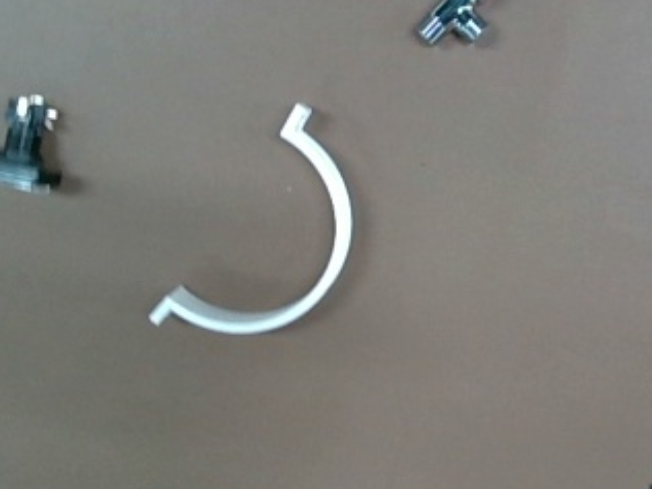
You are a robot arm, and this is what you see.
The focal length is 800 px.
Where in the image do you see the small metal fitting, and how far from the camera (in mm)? (x=461, y=9), 540 millimeters
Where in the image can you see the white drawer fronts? White drawer fronts not visible
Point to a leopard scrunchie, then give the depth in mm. No leopard scrunchie in this image
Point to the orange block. No orange block in view
